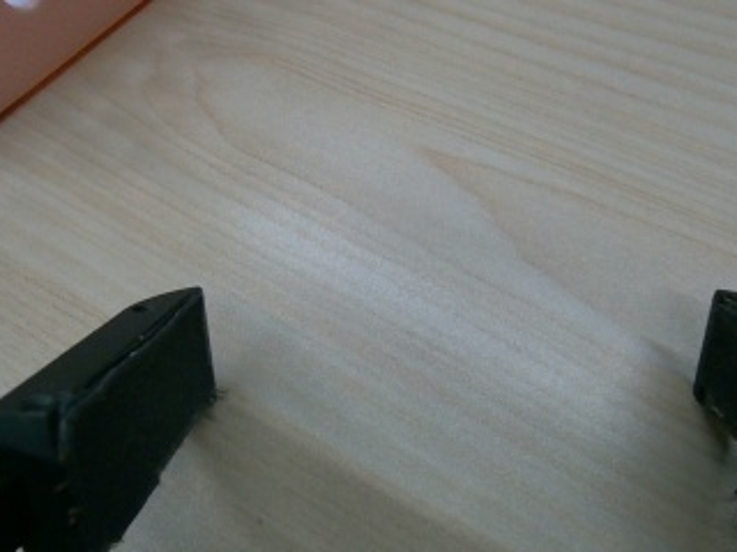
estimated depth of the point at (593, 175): 4.9 in
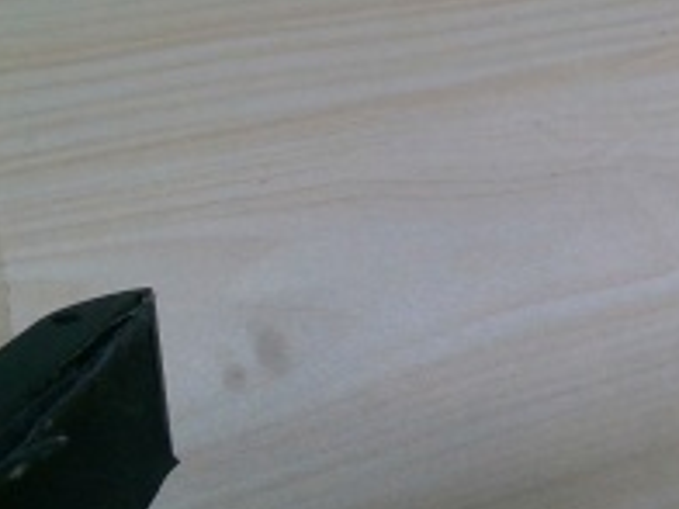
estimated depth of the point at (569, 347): 5.9 in
